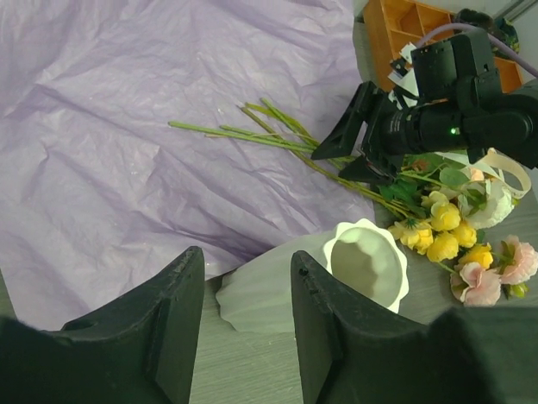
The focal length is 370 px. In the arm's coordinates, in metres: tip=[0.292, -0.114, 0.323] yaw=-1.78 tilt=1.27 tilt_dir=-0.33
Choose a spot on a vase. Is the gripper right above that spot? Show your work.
Vase: pixel (357, 252)
Where the gripper would land: (149, 320)
Gap right in the image ~ 0.126 m
Gap up in the image ~ 0.036 m
Image right, in the arm's axes = (cos(yaw), sin(yaw)) = (cos(-1.78), sin(-1.78)) = (-0.208, -0.978)
Image up, in the arm's axes = (-sin(yaw), cos(yaw)) = (0.978, -0.208)
Move = gap right * image right + gap up * image up = 0.126 * (-0.208, -0.978) + 0.036 * (0.978, -0.208) = (0.009, -0.131) m
Goal = tip + move = (0.292, -0.114) + (0.009, -0.131) = (0.301, -0.245) m
Distance to move = sqrt(0.009**2 + (-0.131)**2) = 0.131 m
Lined up (within 0.02 m)? 0.131 >= 0.02, so no
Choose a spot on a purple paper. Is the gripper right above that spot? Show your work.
Purple paper: pixel (110, 189)
Where the gripper would land: (149, 320)
Gap right in the image ~ -0.061 m
Gap up in the image ~ 0.146 m
Image right, in the arm's axes = (cos(yaw), sin(yaw)) = (cos(-1.78), sin(-1.78)) = (-0.208, -0.978)
Image up, in the arm's axes = (-sin(yaw), cos(yaw)) = (0.978, -0.208)
Move = gap right * image right + gap up * image up = -0.061 * (-0.208, -0.978) + 0.146 * (0.978, -0.208) = (0.155, 0.029) m
Goal = tip + move = (0.292, -0.114) + (0.155, 0.029) = (0.447, -0.085) m
Distance to move = sqrt(0.155**2 + 0.029**2) = 0.158 m
Lined up (within 0.02 m)? 0.158 >= 0.02, so no
